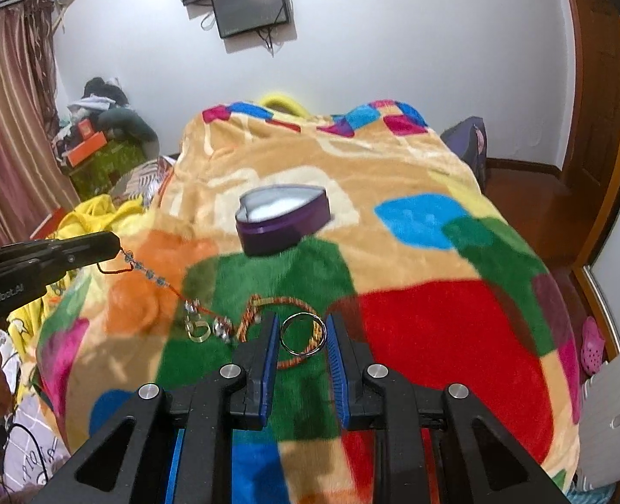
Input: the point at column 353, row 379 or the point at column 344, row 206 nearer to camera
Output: Of the point at column 353, row 379 and the point at column 344, row 206, the shallower in depth is the point at column 353, row 379.
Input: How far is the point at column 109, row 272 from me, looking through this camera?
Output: Relative to the camera, the point at column 109, row 272 sits at a depth of 21.9 cm.
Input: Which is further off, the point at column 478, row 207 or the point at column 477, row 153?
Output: Between the point at column 477, row 153 and the point at column 478, row 207, the one that lies farther from the camera is the point at column 477, row 153.
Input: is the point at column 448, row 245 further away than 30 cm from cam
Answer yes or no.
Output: no
